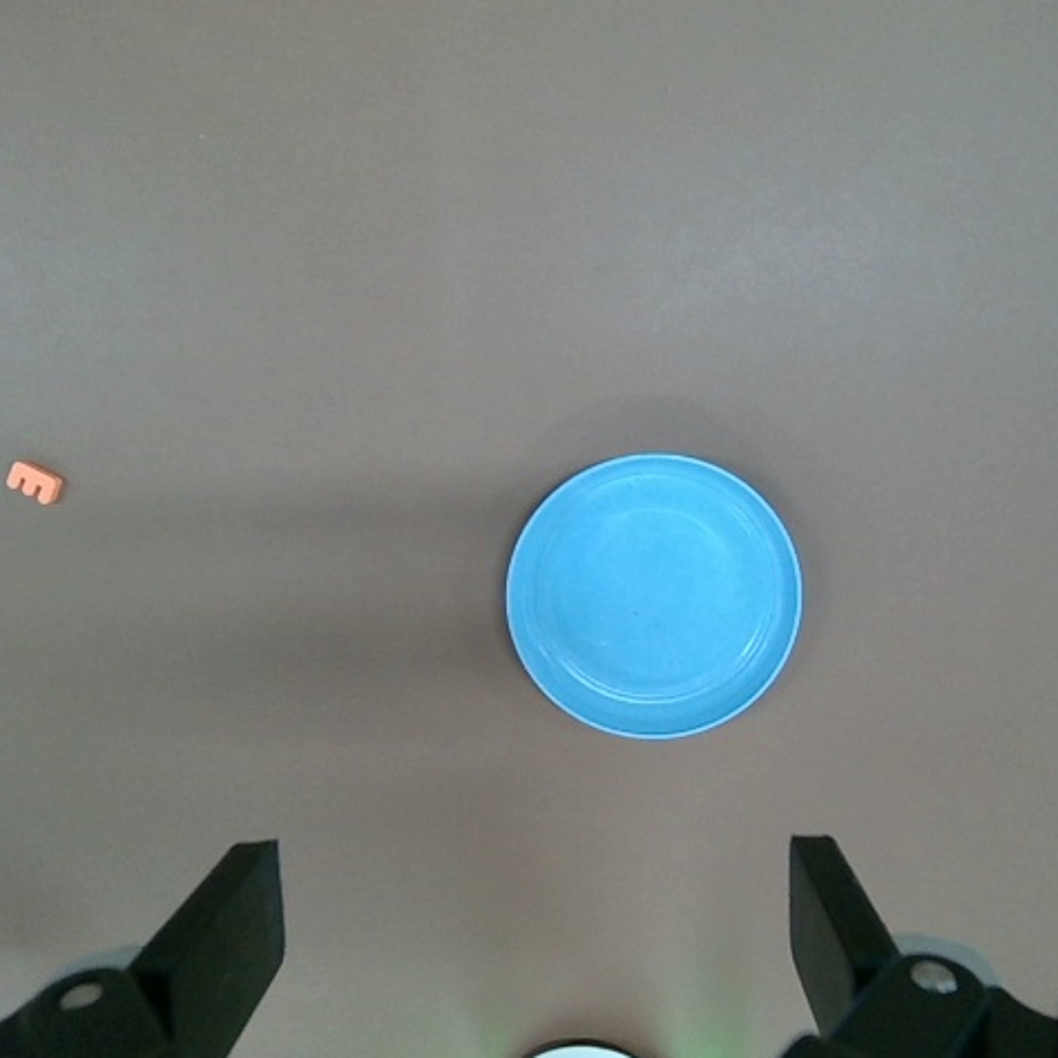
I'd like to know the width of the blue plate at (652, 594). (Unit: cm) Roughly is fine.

20

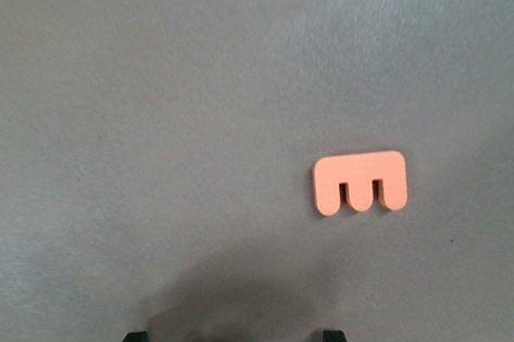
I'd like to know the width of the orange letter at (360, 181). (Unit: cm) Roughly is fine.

2

